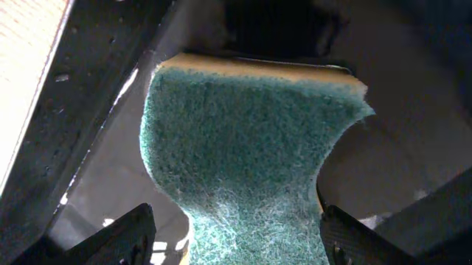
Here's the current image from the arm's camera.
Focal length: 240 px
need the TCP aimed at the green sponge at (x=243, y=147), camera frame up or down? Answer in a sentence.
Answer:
To point straight at the green sponge at (x=243, y=147), the robot's hand shifts in its camera picture up.
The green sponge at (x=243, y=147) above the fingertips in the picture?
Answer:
Yes.
